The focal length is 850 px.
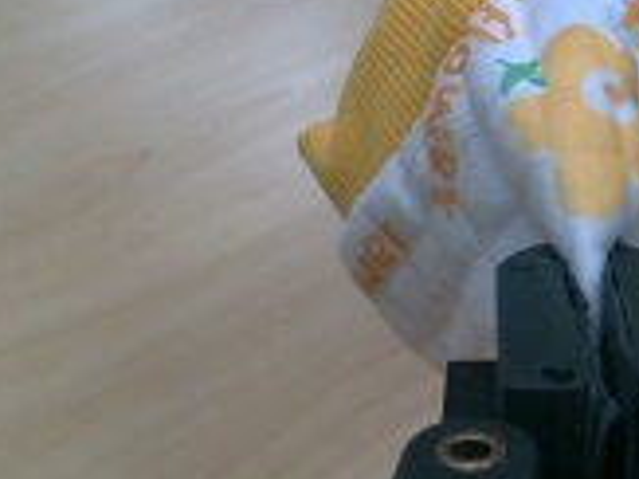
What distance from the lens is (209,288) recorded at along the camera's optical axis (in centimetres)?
31.8

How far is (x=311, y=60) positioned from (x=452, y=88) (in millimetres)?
312

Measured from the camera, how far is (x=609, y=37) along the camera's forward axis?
11.4cm

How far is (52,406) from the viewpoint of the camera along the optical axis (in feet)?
0.942

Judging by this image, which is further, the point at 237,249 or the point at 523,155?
the point at 237,249

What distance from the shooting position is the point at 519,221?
0.352 ft

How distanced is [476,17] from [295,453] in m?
0.176

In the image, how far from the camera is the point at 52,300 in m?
0.320

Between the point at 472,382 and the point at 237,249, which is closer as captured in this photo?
the point at 472,382

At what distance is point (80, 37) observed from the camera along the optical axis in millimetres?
443

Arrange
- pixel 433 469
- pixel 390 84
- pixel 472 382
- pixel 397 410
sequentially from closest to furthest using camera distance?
pixel 433 469 < pixel 472 382 < pixel 390 84 < pixel 397 410

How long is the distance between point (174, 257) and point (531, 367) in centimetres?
26.5

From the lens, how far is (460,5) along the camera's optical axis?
0.131 m

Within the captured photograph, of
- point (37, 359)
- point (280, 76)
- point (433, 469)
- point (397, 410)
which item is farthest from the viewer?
point (280, 76)

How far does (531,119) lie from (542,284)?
0.023m

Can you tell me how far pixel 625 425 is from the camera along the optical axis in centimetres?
7.6

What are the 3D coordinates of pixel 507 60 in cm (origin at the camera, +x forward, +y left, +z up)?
(10.9, -2.5, 2.3)

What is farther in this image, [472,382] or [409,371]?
[409,371]

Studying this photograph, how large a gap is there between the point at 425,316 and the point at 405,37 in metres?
0.046

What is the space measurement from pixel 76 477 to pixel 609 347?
21.7 cm

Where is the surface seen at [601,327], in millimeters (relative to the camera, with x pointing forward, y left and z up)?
(91, -31, -10)

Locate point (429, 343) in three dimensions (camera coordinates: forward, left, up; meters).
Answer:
(0.141, -0.019, -0.017)

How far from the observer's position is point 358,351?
29.1cm
